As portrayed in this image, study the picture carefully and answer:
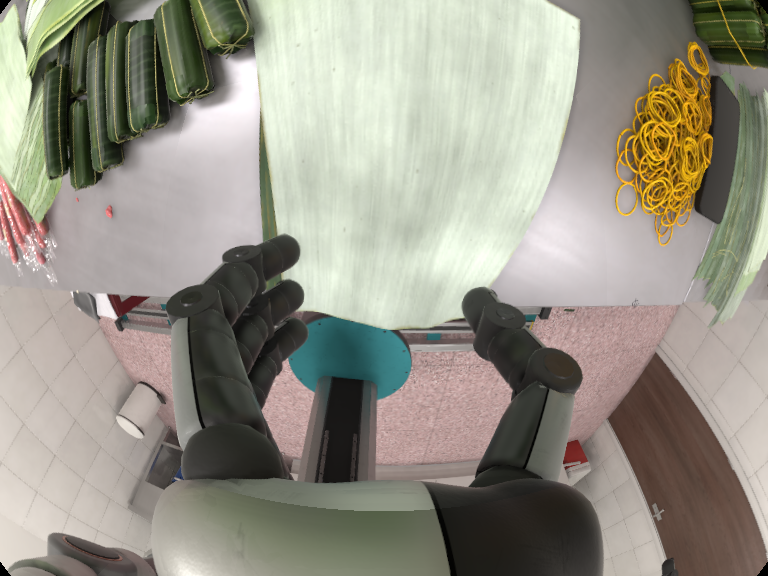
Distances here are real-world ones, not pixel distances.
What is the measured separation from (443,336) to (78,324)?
7.234ft

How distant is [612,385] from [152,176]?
239.4 cm

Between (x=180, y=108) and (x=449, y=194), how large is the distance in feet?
0.638

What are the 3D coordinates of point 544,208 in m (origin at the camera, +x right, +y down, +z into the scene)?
(0.114, -0.056, 0.174)

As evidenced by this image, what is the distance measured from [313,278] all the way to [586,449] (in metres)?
3.034

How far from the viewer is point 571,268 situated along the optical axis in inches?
7.78

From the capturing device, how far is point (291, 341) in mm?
132

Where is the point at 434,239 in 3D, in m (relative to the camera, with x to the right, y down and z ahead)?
(0.031, -0.030, 0.172)

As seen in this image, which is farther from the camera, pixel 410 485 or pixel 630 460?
pixel 630 460

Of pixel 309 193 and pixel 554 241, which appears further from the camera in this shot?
pixel 554 241

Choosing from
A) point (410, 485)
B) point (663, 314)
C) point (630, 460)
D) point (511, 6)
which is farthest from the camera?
point (630, 460)

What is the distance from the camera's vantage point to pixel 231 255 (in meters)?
0.096

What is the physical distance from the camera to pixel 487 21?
104mm

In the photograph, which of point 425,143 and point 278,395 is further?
point 278,395

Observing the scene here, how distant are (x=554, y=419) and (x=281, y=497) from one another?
0.235 ft

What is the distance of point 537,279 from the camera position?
0.203 m

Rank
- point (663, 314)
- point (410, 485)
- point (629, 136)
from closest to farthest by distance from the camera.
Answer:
point (410, 485)
point (629, 136)
point (663, 314)

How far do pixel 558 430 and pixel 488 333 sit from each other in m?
0.053

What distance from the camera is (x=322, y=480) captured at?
2.090 feet

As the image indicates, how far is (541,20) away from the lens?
98mm

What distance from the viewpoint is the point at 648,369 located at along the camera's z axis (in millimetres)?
1388

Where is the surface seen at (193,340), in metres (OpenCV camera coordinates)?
(-0.044, 0.012, 0.054)

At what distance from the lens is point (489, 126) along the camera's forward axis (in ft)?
0.459
